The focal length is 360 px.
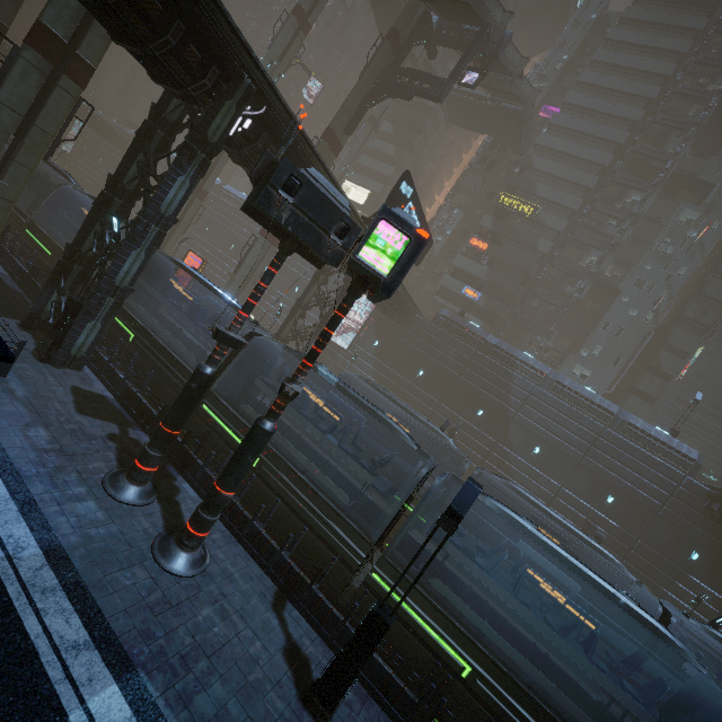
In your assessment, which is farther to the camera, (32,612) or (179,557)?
(179,557)

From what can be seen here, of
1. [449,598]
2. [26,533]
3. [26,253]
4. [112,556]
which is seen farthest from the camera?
[26,253]

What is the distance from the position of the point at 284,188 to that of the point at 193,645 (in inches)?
386

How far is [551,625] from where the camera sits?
9.14m

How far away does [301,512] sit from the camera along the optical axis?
37.5 ft

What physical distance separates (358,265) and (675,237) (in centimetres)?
5025

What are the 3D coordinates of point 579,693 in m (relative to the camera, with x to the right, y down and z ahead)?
(6.23, 9.48, 10.30)

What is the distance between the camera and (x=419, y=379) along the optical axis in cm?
3556

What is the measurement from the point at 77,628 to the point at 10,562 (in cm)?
175

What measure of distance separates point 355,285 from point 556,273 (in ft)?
147

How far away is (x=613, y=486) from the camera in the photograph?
2867 centimetres

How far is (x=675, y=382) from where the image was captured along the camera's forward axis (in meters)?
38.8

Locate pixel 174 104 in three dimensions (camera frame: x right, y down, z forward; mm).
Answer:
(-6897, -9481, 13336)

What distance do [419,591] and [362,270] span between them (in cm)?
862

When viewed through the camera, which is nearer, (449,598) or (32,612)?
(32,612)

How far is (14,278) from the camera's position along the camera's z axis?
55.4 ft

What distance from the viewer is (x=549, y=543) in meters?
9.94

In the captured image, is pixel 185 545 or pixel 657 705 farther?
pixel 657 705

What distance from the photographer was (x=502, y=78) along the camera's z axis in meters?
35.8

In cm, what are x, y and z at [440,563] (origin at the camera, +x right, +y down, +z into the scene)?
(249, 635, 1131)

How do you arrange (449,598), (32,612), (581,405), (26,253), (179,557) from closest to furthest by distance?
(32,612), (179,557), (449,598), (26,253), (581,405)

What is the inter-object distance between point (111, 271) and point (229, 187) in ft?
145

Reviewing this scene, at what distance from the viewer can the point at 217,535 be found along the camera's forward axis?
1016cm
